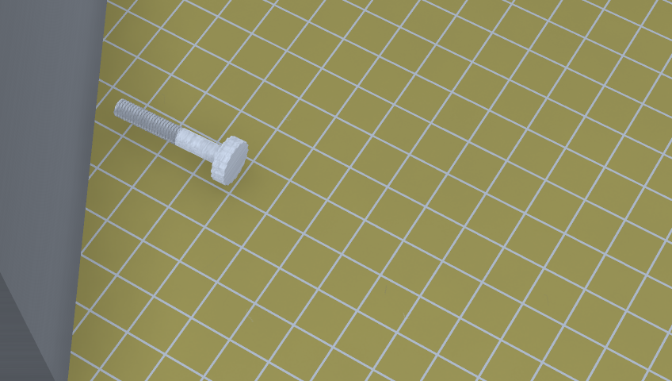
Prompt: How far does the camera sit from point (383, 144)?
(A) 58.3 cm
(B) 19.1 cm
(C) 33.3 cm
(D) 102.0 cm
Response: A

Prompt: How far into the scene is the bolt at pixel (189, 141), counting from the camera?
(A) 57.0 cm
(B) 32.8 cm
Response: A

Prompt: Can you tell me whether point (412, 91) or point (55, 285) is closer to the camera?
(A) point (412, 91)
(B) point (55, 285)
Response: B

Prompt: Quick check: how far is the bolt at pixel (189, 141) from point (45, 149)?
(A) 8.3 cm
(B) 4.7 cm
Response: A

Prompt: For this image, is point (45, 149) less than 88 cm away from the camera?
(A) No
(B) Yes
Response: B

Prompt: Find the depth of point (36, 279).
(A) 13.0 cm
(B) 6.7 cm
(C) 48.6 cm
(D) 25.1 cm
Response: C

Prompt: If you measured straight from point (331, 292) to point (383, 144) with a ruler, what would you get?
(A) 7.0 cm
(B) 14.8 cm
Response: A

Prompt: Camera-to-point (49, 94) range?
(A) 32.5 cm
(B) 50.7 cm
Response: B

